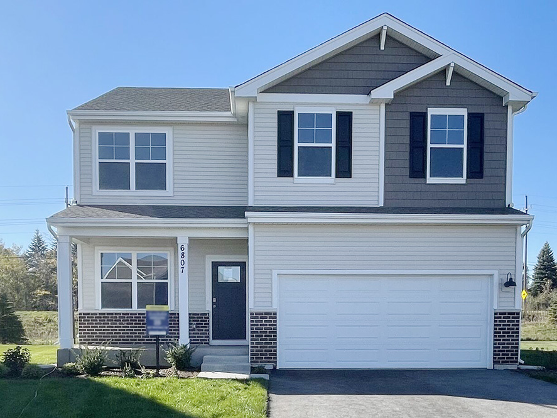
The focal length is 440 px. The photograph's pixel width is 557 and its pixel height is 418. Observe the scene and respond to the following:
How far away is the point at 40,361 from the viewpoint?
10.1 meters

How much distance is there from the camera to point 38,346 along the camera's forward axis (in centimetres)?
1413

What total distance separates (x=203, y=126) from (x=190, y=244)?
9.52 feet

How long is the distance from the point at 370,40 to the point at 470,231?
483cm

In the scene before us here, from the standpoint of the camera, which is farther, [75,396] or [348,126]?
[348,126]

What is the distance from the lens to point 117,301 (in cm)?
1079

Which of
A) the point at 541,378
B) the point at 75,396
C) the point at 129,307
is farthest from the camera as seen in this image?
the point at 129,307

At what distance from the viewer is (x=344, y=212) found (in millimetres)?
9359

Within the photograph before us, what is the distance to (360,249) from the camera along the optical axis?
31.1 ft

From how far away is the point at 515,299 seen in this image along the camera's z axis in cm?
937

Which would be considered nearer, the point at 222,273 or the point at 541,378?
the point at 541,378

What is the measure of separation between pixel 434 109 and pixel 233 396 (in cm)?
721

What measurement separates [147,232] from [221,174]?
7.61ft

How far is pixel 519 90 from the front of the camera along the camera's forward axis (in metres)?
9.40

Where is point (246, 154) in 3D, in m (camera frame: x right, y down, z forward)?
(-0.78, -1.33, 10.91)

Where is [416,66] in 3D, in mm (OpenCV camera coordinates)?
(3176, -3260, 9975)

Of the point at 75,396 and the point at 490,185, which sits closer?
the point at 75,396

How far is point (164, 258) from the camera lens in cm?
1086

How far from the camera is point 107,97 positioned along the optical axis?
11.9m

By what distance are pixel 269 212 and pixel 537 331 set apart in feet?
56.3

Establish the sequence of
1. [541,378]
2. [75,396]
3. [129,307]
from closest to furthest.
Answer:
[75,396]
[541,378]
[129,307]

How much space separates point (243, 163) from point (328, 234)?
293cm

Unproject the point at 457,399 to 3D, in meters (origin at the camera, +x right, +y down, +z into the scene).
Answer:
(2.97, 3.15, 7.17)
